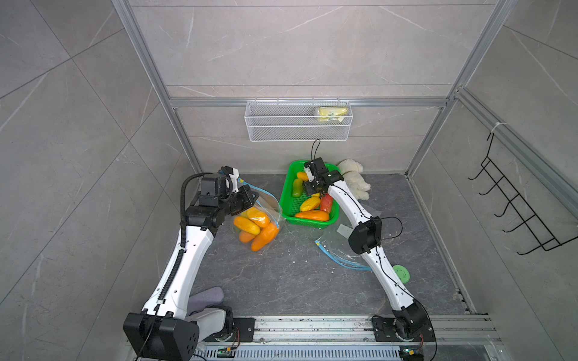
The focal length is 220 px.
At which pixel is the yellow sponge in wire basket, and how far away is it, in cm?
(324, 113), 86.9 cm
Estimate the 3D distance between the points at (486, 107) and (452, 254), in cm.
60.6
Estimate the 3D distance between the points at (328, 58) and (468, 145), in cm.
64.4
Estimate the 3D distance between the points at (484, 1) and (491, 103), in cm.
31.5
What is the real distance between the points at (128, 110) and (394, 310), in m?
1.086
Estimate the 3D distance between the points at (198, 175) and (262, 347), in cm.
59.3
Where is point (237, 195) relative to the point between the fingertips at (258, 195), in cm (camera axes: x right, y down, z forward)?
-4.6, 0.1, -10.5
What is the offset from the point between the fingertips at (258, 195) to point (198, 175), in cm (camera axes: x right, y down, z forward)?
-13.7, -5.6, -15.7
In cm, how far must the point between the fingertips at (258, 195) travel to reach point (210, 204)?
21.9
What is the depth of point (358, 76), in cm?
87.2
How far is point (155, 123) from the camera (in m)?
0.884
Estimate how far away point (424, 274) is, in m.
0.877
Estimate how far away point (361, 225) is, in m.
0.702
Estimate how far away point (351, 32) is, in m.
0.752
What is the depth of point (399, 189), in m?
1.164
